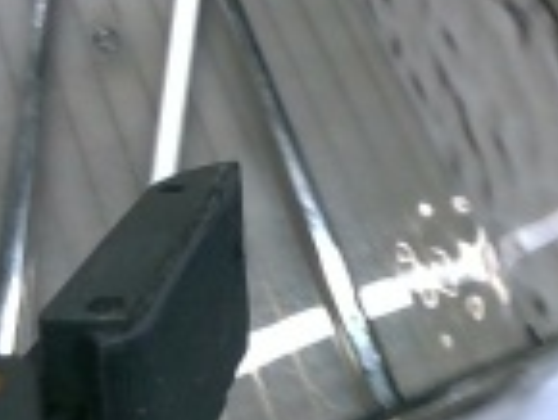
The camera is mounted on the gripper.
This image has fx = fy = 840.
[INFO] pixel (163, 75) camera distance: 23.2 cm
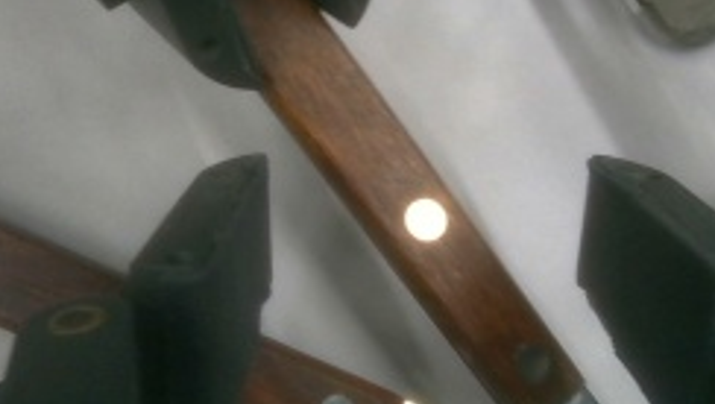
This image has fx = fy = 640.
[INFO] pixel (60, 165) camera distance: 12.1 cm
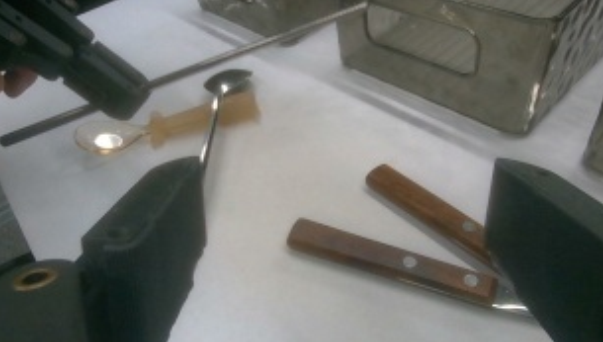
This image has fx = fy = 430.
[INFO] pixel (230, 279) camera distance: 21.7 cm
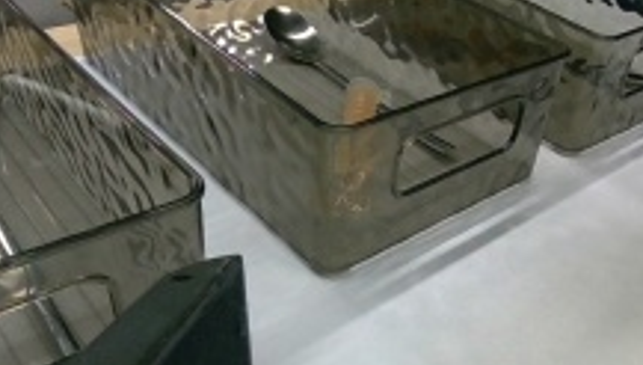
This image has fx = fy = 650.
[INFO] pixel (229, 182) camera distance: 32.8 cm
